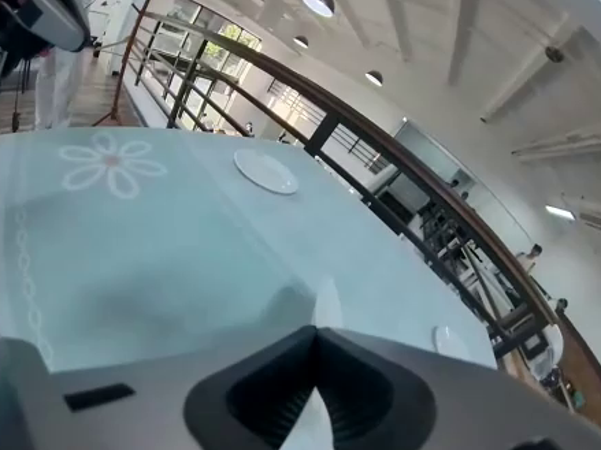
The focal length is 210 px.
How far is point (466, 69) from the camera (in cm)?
348.3
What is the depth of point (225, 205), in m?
0.29
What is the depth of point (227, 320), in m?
0.18
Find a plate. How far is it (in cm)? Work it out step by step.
Position in the image: (269, 173)
Edge pixels: (234, 152), (296, 191)
Size in pixels = √((296 − 234)² + (191 − 152)²) = 73 px
Physical size ≈ 16.0 cm
Depth = focal length × physical size ÷ size in pixels = 210 × 16.0 ÷ 73 = 46.0 cm
